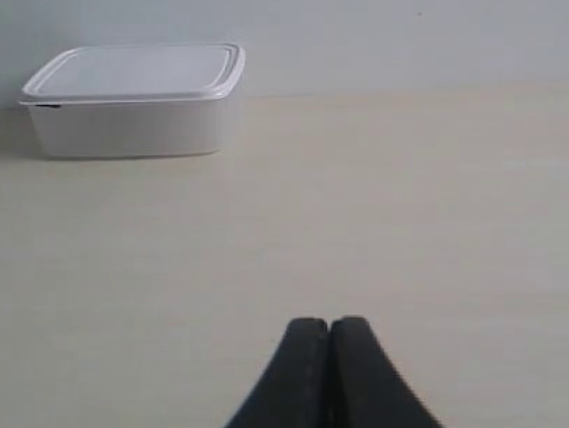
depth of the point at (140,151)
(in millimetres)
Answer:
Roughly 636 mm
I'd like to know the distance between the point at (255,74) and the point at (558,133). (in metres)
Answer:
Roughly 0.321 m
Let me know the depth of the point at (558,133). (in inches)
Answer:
Roughly 24.5 in
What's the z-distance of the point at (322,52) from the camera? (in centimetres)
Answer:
Roughly 73.0 cm
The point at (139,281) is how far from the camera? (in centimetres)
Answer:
Roughly 48.3 cm
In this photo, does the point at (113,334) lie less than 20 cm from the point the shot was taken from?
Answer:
No
